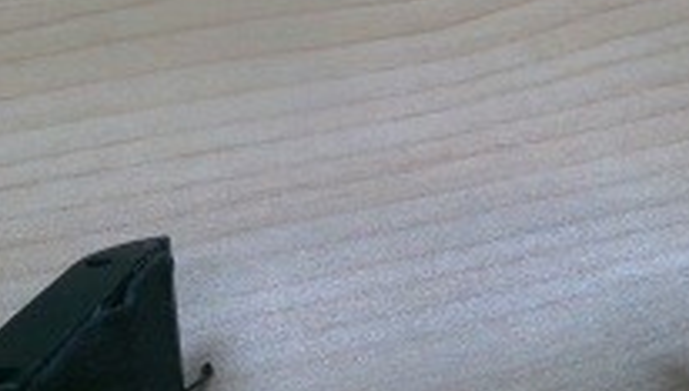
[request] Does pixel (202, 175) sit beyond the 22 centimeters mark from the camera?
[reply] nope
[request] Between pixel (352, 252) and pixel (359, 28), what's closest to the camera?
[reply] pixel (352, 252)
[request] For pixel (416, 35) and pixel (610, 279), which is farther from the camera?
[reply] pixel (416, 35)
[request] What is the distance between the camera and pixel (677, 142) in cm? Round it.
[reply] ~12 centimeters
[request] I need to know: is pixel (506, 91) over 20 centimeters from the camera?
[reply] nope
